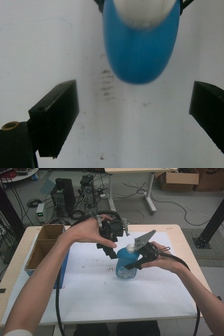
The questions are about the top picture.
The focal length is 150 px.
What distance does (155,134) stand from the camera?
0.983 feet

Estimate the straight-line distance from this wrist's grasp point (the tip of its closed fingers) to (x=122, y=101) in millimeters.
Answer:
196

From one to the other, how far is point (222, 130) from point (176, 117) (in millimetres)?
236

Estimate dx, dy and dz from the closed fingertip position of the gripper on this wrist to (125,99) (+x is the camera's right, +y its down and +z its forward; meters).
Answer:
(0.012, 0.024, 0.193)

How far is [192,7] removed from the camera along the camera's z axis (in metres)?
0.285

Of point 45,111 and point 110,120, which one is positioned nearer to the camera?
point 45,111

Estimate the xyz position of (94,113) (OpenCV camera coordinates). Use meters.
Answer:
(-0.036, 0.061, 0.314)

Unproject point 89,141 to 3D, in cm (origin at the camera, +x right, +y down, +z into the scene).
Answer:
(-4.7, 11.9, 31.7)

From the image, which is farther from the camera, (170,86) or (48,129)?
(170,86)

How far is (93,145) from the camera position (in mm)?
316

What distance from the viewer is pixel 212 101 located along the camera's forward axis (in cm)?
8.1

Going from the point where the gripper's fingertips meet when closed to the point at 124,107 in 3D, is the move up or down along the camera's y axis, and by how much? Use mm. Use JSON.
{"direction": "down", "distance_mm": 41}

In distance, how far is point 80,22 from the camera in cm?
31.4

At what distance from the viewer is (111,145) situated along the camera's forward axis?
31.2 centimetres

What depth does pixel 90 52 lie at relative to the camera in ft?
1.024

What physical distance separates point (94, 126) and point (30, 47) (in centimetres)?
21.6

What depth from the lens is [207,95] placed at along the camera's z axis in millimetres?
85

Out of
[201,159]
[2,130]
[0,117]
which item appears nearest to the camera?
[2,130]

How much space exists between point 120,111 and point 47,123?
0.244 meters

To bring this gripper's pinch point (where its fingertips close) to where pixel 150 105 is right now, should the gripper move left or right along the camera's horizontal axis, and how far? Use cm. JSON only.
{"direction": "right", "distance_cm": 6.1}

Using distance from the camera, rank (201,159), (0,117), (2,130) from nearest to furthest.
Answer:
1. (2,130)
2. (201,159)
3. (0,117)

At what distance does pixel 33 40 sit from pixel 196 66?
337mm

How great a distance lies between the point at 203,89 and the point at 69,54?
27.8 cm

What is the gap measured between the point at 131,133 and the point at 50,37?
261 millimetres

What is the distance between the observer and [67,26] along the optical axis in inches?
12.51

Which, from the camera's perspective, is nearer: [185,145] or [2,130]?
[2,130]

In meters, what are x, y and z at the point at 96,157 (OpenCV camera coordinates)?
(-0.032, 0.153, 0.317)
